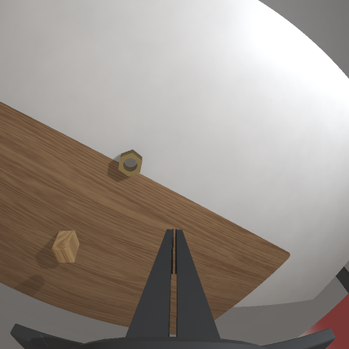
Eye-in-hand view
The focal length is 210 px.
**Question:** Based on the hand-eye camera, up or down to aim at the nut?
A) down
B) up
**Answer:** B

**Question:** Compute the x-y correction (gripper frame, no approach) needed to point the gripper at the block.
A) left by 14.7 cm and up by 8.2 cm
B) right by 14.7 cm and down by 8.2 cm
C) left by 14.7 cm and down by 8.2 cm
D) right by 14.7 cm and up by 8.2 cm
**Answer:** C

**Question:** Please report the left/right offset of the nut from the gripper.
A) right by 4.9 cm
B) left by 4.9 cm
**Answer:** B

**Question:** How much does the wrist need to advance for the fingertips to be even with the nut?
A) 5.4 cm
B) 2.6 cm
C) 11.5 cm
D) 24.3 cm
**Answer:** C

